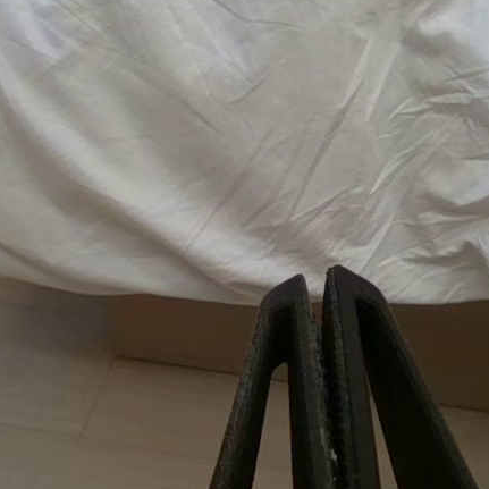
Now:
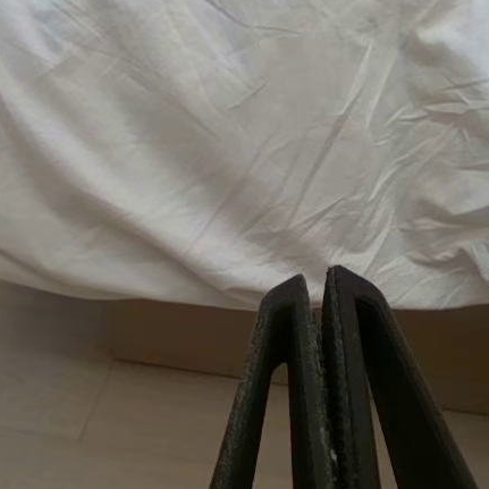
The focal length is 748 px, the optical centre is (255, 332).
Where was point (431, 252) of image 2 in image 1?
[435, 248]
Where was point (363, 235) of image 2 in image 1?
[364, 228]
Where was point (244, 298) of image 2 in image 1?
[245, 293]
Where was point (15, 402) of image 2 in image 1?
[17, 398]
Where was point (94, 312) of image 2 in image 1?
[96, 309]
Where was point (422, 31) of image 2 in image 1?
[424, 22]
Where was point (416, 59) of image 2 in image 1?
[419, 51]
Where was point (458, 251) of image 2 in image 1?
[464, 244]
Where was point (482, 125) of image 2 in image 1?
[488, 113]
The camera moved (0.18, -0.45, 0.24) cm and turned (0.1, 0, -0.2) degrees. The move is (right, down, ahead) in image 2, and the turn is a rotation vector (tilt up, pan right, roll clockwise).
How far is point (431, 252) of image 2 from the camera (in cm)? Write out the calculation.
In image 1: (435, 248)
Lens distortion: small
Without the rotation = (435, 248) rotated by (-0.1, 0, 0.2) degrees = (435, 250)
Shift in x = 435 - 431 = 4 px, too small to triangulate
Depth ≈ 61.0 cm
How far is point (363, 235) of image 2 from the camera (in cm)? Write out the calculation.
In image 1: (364, 228)
Lens distortion: small
Without the rotation = (364, 228) rotated by (-0.1, 0, 0.2) degrees = (364, 230)
Shift in y = 230 - 235 = -5 px, too small to triangulate
Depth ≈ 59.9 cm
